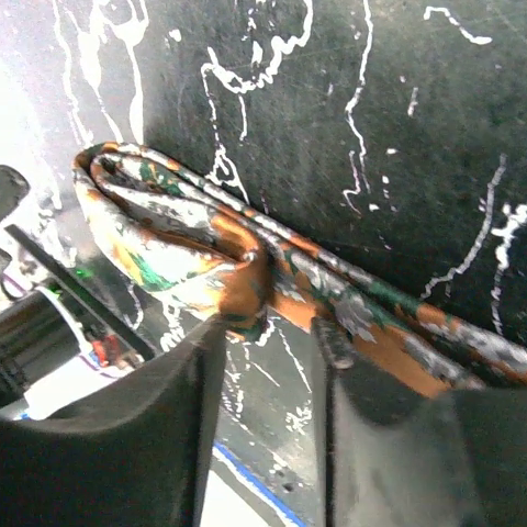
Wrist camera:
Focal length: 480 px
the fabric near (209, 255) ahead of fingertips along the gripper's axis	0.008 metres
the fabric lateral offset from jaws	Left by 0.015 metres
